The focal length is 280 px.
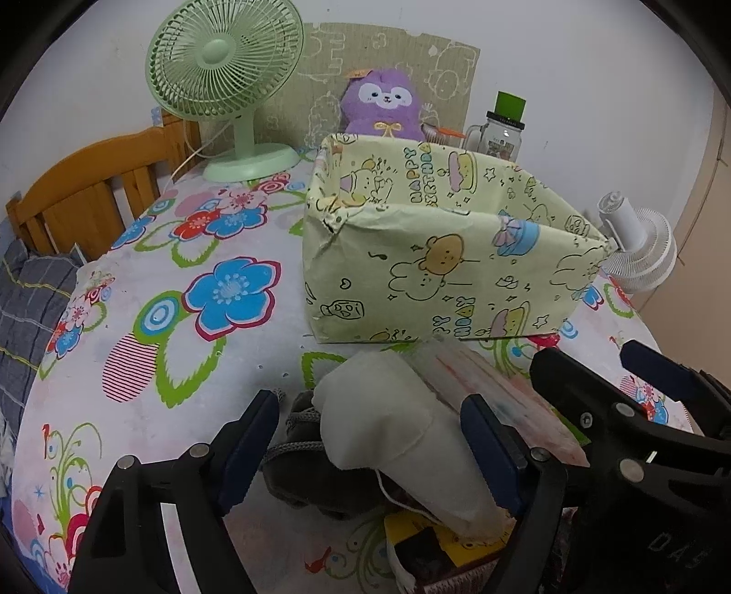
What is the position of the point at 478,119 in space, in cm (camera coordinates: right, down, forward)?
(23.7, -43.2, 46.1)

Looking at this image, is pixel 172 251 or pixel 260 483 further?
pixel 172 251

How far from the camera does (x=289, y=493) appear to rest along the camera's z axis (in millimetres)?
94

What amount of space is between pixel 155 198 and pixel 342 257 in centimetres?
67.2

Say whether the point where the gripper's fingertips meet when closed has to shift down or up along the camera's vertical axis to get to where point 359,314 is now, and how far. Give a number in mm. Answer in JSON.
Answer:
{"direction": "up", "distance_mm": 38}

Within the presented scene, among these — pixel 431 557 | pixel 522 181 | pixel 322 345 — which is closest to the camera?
pixel 431 557

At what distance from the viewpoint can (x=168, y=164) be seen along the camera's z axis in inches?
17.51

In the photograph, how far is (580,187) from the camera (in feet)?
1.84

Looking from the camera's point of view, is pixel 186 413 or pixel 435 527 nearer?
pixel 435 527

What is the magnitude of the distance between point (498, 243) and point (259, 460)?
140 mm

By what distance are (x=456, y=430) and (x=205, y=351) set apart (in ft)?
0.54

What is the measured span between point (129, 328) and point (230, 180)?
29.6 cm

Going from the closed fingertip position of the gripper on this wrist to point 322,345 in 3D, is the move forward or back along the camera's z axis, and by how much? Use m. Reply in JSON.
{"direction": "forward", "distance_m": 0.052}

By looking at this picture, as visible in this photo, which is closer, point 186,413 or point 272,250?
point 186,413

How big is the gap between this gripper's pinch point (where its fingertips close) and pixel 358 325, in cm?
4.6

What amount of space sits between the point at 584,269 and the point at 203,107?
44.9 cm

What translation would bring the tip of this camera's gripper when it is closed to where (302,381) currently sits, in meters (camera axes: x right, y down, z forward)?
(-0.040, 0.003, 0.034)

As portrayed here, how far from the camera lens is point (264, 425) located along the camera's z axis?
9.6 cm

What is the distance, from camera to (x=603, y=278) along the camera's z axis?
298 mm

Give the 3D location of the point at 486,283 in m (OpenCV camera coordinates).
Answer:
(0.066, -0.020, 0.146)

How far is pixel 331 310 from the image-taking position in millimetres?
153

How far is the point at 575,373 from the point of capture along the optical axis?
77 millimetres

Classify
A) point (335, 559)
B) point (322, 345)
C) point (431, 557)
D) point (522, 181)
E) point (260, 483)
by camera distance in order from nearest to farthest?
point (431, 557) < point (335, 559) < point (260, 483) < point (322, 345) < point (522, 181)

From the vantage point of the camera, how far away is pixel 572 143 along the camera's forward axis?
1.540 feet

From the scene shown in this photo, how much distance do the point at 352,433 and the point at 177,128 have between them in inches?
24.90

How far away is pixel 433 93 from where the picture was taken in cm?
42.1

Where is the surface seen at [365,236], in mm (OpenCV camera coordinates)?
(-1, -35, 115)
